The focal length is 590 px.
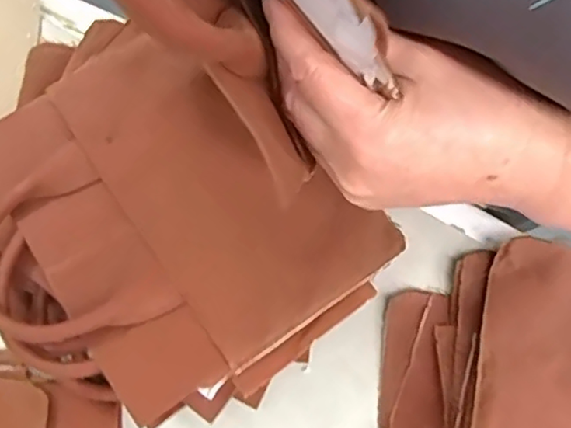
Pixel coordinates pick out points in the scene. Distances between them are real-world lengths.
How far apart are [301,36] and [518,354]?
10.69 inches

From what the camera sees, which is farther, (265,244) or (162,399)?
(265,244)

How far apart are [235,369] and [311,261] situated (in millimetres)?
86

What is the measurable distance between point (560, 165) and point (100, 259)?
0.272 metres

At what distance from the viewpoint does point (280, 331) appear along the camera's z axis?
37.0cm

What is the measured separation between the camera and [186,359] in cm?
36.0

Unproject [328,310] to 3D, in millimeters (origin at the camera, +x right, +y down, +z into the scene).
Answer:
(26, 62, 382)

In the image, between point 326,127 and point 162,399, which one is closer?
point 326,127

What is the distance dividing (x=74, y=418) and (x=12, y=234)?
0.130m

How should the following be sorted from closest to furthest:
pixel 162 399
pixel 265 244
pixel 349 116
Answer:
pixel 349 116 → pixel 162 399 → pixel 265 244

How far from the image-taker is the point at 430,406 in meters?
0.421

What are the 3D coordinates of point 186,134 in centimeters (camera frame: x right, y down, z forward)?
(-7.1, -5.7, 41.6)

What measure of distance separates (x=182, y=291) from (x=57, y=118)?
162 millimetres

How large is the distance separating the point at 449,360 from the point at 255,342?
142mm

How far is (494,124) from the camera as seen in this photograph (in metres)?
0.241

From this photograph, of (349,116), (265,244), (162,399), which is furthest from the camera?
(265,244)

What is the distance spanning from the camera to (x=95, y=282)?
14.61 inches

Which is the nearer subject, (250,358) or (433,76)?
(433,76)

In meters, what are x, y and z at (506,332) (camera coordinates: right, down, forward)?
(0.146, 0.079, 0.412)

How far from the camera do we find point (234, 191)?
407 millimetres

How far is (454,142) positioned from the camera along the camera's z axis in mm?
237

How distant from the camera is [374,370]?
1.400 ft

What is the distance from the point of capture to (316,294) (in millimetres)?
384
